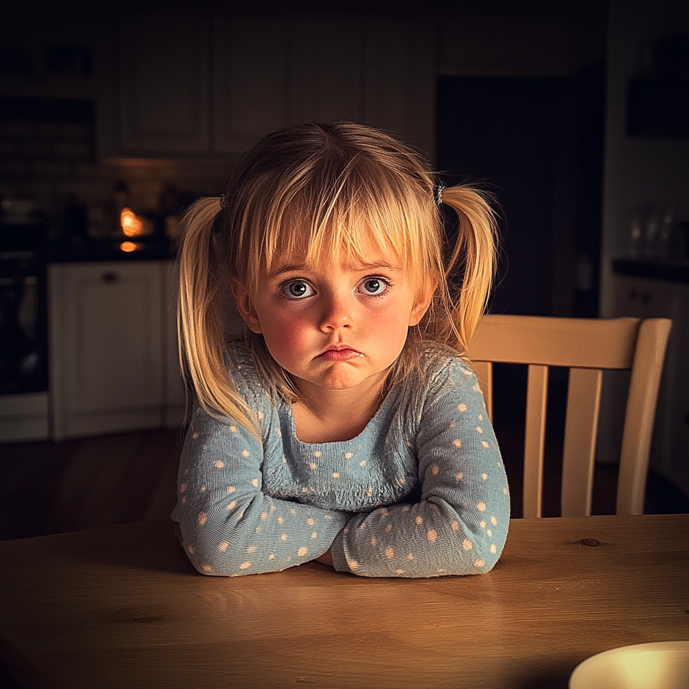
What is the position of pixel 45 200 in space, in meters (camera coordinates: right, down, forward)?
(-1.64, -0.79, 4.38)

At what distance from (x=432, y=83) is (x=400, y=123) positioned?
27 cm

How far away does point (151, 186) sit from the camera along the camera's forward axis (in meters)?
4.54

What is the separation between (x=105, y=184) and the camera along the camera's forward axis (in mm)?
4484

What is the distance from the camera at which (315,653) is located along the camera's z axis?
52cm

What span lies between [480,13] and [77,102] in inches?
86.9

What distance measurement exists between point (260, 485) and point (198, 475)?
0.06m

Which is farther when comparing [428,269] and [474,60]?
[474,60]

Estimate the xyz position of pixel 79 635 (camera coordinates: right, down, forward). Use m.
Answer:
(-0.18, 0.20, 0.55)

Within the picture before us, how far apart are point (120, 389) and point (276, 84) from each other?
1.82 metres

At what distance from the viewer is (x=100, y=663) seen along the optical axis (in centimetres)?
51

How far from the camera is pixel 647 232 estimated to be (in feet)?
10.6

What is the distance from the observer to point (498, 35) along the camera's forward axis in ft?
14.5

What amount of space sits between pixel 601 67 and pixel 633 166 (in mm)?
539

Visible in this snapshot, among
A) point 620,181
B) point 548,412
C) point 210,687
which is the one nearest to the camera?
point 210,687

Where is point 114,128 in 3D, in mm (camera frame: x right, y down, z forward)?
(-1196, -1123, 4156)

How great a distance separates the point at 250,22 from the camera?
421cm

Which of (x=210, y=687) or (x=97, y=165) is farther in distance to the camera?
(x=97, y=165)

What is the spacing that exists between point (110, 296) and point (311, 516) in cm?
320

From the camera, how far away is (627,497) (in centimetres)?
99

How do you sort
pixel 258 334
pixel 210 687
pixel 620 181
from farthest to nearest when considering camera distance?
pixel 620 181
pixel 258 334
pixel 210 687

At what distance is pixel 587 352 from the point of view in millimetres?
1001

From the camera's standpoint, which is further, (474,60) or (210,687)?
(474,60)
